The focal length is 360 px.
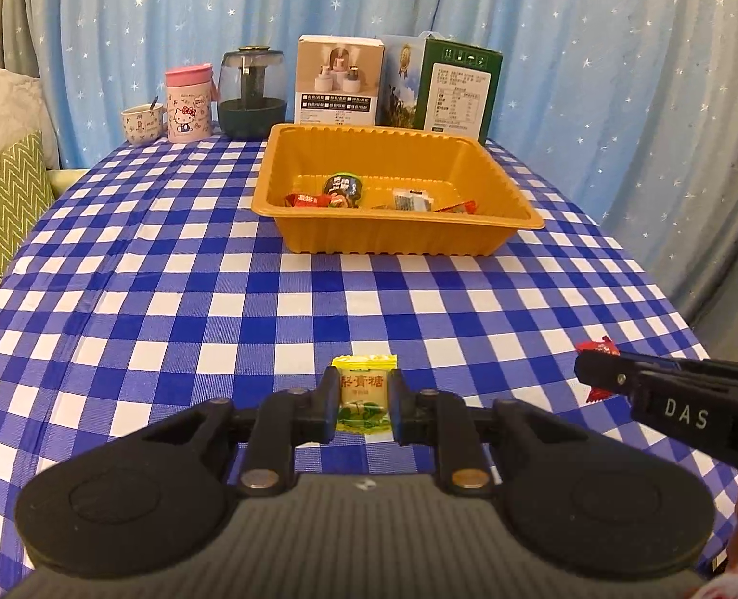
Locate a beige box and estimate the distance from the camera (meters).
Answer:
(338,81), 0.485 meters

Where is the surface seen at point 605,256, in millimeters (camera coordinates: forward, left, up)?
(410, -323, 55)

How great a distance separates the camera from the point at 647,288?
368 millimetres

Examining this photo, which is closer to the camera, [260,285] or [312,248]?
[260,285]

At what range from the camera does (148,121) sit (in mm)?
509

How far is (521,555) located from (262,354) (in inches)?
9.07

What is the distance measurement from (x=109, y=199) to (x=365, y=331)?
0.389 meters

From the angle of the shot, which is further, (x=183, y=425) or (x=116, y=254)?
(x=116, y=254)

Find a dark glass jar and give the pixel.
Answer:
(252,97)

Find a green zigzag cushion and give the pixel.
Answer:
(17, 196)

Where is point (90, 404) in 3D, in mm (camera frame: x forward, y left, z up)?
(187, 194, -76)

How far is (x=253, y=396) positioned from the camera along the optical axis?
0.725 ft

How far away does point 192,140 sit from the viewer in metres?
0.543

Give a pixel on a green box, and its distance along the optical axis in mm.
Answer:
[459, 93], 447 mm

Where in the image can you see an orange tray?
(399,225)

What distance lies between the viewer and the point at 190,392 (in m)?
0.214

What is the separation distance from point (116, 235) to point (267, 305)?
0.218 m

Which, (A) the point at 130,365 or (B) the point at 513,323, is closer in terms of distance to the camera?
(A) the point at 130,365

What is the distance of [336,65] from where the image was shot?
18.39 inches

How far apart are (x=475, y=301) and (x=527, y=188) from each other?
324 mm

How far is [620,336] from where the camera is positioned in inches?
11.78

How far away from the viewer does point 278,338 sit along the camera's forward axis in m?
0.260

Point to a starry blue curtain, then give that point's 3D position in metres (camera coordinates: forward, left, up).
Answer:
(592,56), at (0.593, -0.548, 0.583)
